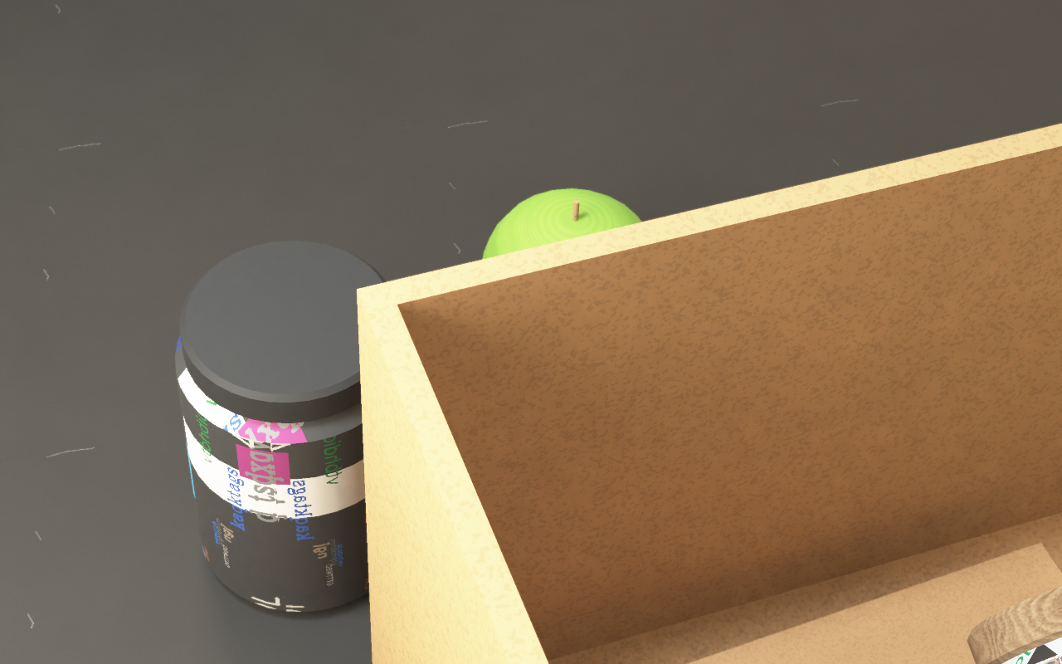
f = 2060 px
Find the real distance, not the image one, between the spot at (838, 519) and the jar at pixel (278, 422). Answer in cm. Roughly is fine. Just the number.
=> 22
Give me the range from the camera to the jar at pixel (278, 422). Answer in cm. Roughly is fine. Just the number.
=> 70
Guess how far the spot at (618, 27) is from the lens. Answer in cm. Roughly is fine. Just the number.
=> 102
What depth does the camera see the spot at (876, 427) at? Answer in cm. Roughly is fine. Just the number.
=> 73
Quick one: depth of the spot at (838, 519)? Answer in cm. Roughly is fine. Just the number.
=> 77
